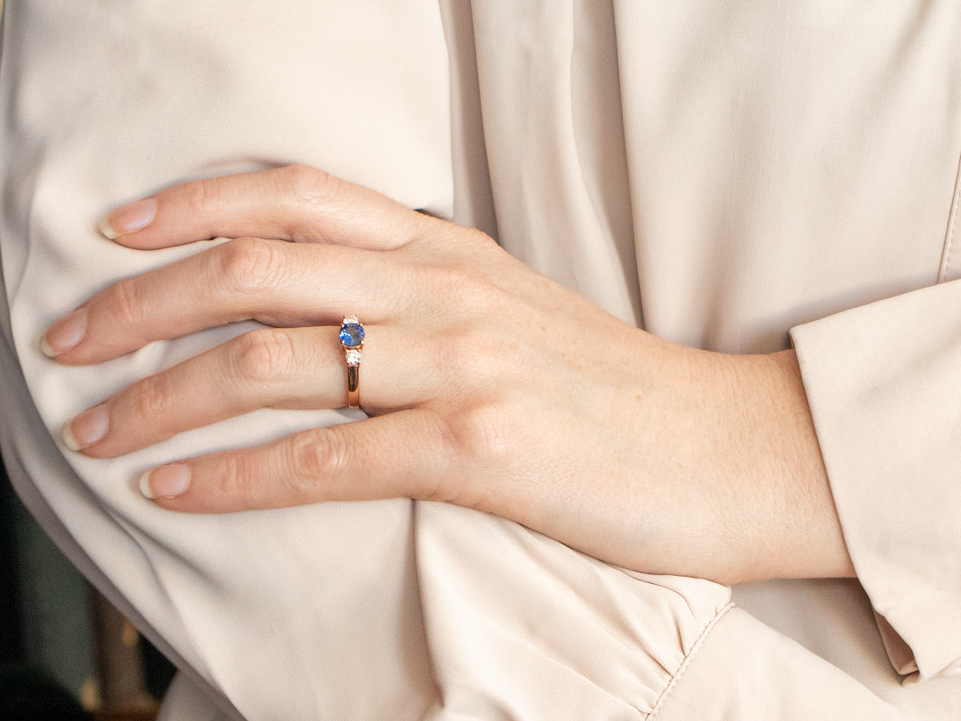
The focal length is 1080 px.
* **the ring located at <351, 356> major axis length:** 1.9 cm
